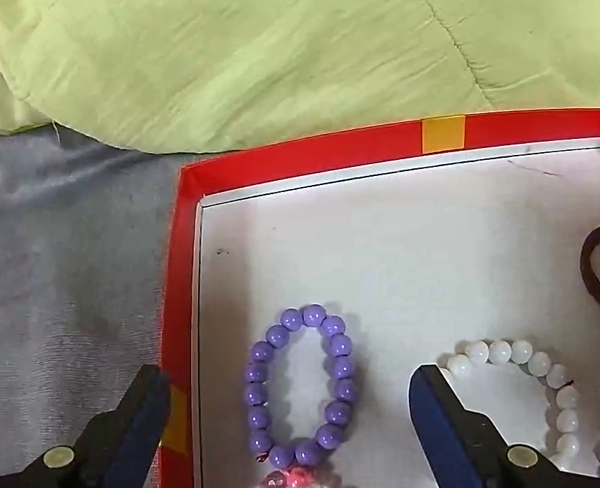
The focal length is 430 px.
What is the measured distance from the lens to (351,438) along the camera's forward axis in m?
0.148

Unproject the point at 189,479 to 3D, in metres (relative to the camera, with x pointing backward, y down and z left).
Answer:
(-0.138, 0.087, 0.041)

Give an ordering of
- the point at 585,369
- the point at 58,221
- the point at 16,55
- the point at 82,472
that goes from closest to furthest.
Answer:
the point at 82,472 → the point at 585,369 → the point at 16,55 → the point at 58,221

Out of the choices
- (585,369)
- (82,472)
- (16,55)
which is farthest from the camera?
(16,55)

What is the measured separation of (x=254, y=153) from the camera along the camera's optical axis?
216 millimetres

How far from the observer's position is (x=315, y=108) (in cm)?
24.7

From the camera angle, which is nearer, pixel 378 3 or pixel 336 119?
pixel 378 3

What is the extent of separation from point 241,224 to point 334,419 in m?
0.113

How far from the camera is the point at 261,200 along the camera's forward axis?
0.229 metres

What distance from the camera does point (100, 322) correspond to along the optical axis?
20.1 centimetres

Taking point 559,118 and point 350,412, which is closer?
point 350,412

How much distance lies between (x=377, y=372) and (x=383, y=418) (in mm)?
19

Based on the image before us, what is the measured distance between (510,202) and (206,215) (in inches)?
6.37

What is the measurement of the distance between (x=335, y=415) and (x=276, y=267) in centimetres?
7.9

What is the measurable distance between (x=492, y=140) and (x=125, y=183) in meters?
0.234

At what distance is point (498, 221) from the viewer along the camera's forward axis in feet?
0.650

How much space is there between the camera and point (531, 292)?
0.564 ft

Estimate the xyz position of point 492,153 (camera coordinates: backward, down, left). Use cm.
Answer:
(-22.5, -5.3, -11.1)

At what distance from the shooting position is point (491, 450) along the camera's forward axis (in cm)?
7.5

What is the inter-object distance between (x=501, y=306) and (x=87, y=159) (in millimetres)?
294

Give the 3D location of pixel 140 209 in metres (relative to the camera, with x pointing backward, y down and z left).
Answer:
(-0.251, -0.022, 0.098)

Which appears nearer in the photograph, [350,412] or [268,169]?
[350,412]

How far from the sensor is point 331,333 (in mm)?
171
